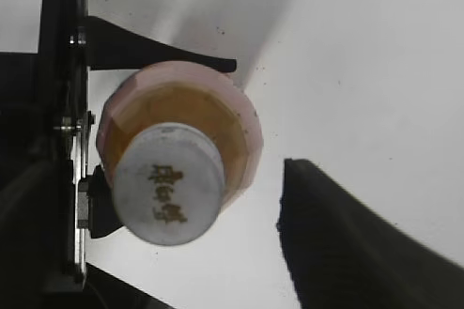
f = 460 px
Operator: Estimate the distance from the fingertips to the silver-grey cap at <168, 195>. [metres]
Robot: My estimate: 0.013 metres.
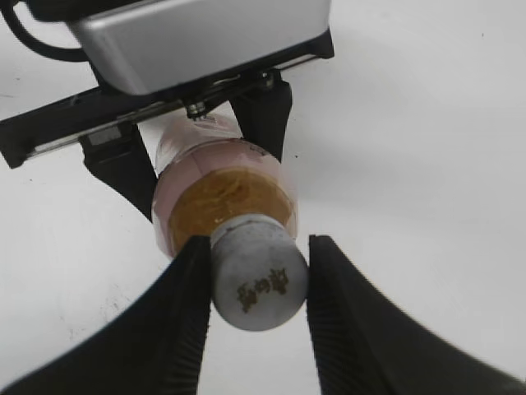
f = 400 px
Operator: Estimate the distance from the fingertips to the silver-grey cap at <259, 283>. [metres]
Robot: My estimate: 0.018 metres.
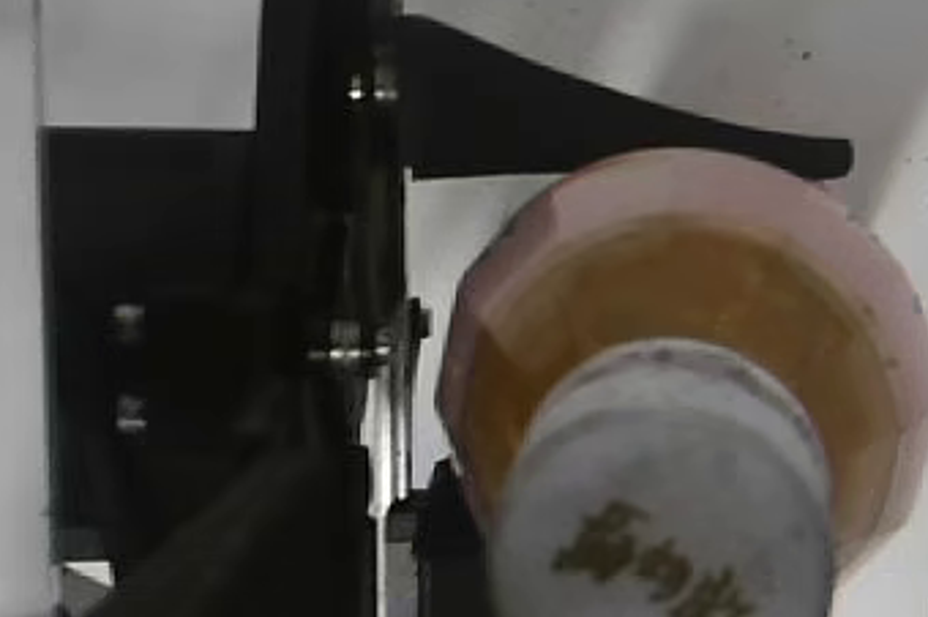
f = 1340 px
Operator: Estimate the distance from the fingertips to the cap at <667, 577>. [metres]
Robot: My estimate: 0.019 metres.
